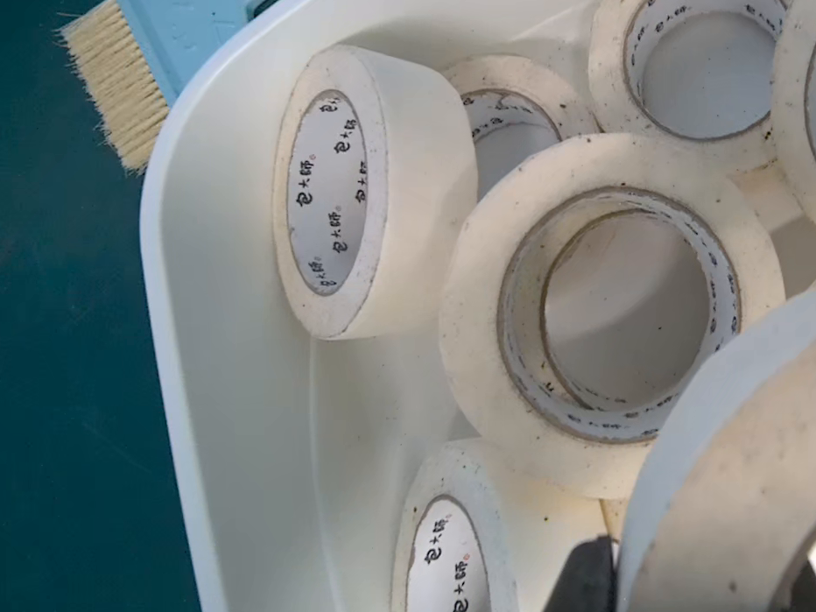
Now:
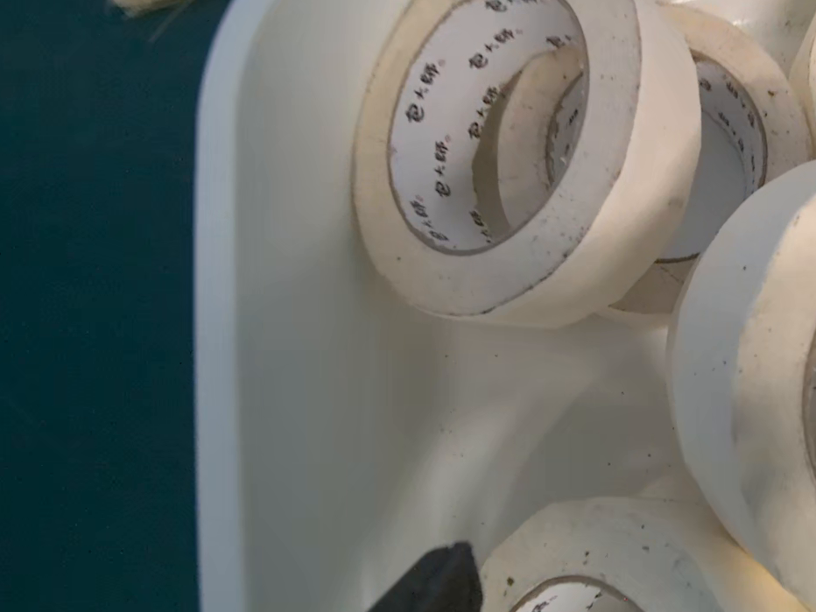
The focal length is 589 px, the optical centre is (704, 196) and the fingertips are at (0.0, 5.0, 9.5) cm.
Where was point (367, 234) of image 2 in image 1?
[287, 291]
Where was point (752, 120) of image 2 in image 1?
[555, 131]
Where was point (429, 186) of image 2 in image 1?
[327, 247]
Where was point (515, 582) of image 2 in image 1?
[417, 509]
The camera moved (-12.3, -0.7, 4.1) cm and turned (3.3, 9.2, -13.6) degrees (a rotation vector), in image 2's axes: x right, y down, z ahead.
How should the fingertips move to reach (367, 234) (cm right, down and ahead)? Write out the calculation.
Match in image 1: (287, 291)
Lens distortion: small
With the camera's turn undone = (287, 291) rotated by (-3.3, -9.2, 13.6) degrees = (105, 213)
Parallax in x = 105 - 367 = -262 px
Pixels from centre = 105 - 704 = -599 px
Depth = (focal length * move right - pixels from centre * move ahead) / parallax = (589 * (-12.3) - (-599) * 4.1) / (-262) = (-7244.7 - (-2455.9)) / (-262) = -4788.8 / (-262) = 18.3 cm
Right of the camera = (x - centre x) * depth / focal length = (367 - 704) * 18.3 / 589 = -10.5 cm
Down from the camera = (y - centre y) * depth / focal length = (234 - 196) * 18.3 / 589 = 1.2 cm
From the fingertips = (right, down, depth) - fingertips = (-10.5, 1.2, 18.3) - (0.0, 5.0, 9.5) = (-10.5, -3.8, 8.8) cm
Between the fingers? no
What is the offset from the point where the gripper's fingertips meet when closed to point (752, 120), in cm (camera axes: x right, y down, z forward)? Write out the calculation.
Match in image 1: (555, 131)
Lens distortion: small
With the camera's turn undone = (555, 131) rotated by (-3.3, -9.2, 13.6) degrees = (468, 116)
Parallax in x = 468 - 752 = -284 px
Pixels from centre = 468 - 704 = -236 px
Depth = (focal length * move right - pixels from centre * move ahead) / parallax = (589 * (-12.3) - (-236) * 4.1) / (-284) = (-7244.7 - (-967.6)) / (-284) = -6277.1 / (-284) = 22.1 cm
Right of the camera ~ 1.8 cm
Down from the camera ~ -2.7 cm
From the fingertips = (right, down, depth) - fingertips = (1.8, -2.7, 22.1) - (0.0, 5.0, 9.5) = (1.8, -7.7, 12.6) cm
Between the fingers? no
